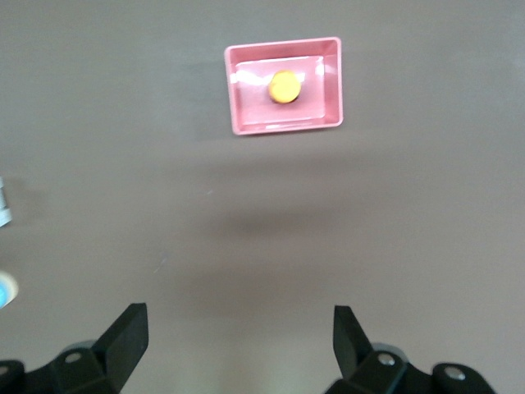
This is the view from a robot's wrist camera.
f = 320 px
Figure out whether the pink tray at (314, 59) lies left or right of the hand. Right.
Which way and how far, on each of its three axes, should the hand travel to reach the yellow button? Right: 3.9cm, up: 17.2cm, forward: 25.1cm.
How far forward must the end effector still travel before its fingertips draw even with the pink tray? Around 32.4cm.
